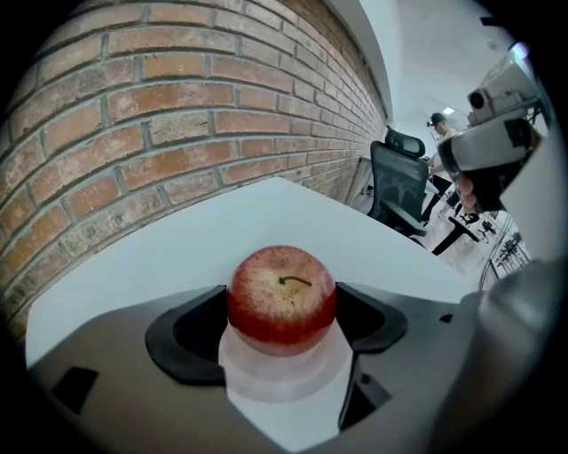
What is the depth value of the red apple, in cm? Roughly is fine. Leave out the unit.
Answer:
8
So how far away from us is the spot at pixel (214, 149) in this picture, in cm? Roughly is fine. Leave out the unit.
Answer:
24
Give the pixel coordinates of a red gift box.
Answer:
not in this picture
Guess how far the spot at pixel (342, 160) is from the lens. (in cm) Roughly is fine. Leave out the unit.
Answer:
79
